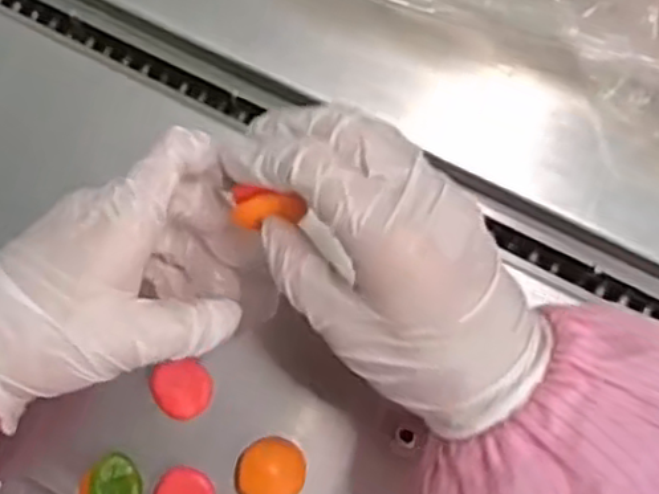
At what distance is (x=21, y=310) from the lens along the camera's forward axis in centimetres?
28.8

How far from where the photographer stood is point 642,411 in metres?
0.294

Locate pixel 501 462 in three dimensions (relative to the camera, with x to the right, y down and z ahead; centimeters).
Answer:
(5.3, 6.7, 29.3)

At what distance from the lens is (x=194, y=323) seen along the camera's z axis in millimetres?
317

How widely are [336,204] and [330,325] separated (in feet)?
0.150

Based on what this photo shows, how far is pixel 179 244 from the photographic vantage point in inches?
14.20

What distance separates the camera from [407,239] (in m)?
0.278

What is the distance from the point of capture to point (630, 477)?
0.288 m

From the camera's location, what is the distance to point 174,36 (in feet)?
1.578

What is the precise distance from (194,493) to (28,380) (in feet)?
0.500

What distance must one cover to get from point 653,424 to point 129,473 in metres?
0.232

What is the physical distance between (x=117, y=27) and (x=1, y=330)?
0.254 m

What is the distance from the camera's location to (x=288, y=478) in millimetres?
415

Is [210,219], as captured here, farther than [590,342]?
Yes

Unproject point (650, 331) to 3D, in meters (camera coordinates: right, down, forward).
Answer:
(0.107, 0.028, 0.315)

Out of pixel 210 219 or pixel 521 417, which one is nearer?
pixel 521 417

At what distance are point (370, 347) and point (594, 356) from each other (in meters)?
0.073

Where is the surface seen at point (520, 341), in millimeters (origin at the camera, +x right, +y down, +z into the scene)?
(62, 30, 304)

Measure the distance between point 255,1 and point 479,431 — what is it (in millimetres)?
266

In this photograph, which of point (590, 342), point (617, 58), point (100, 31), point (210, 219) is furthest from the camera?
point (100, 31)

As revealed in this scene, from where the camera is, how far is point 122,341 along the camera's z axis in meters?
0.299

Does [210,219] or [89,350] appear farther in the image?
[210,219]

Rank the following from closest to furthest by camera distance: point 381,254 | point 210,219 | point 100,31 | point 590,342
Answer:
point 381,254
point 590,342
point 210,219
point 100,31
